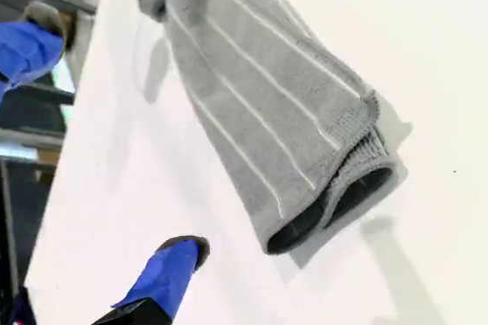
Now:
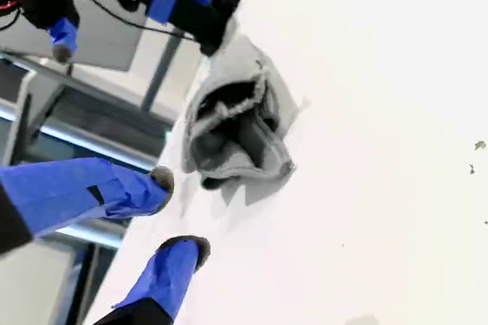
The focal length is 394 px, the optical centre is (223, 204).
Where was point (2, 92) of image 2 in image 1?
out of view
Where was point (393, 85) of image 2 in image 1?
out of view
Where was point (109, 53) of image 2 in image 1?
out of view
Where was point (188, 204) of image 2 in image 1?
[166, 121]
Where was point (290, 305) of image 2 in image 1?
[367, 228]
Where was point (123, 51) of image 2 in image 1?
out of view
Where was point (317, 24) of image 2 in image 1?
out of view
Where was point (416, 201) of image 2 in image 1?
out of view
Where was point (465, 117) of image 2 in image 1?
out of view
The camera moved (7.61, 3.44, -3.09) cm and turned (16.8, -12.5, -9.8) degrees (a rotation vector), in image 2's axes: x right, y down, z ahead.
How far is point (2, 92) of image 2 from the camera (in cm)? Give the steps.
In image 1: out of view, so can't triangulate
Depth ≈ 210.5 cm
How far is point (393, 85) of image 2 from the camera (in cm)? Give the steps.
In image 1: out of view, so can't triangulate
Depth ≈ 20.0 cm
